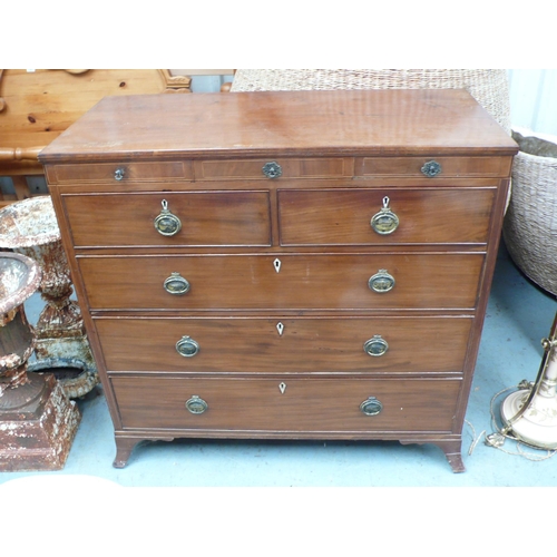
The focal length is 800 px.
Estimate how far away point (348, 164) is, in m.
1.810
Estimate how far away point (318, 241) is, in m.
1.915
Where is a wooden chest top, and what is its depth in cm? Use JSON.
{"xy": [280, 126], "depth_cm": 191.7}
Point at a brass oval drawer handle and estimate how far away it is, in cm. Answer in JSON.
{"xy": [384, 220], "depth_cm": 186.8}
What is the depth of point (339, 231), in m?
1.899
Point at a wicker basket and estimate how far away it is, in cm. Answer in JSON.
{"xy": [387, 78], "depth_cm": 234.6}
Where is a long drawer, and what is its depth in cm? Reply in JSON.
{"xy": [282, 280], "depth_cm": 198.0}
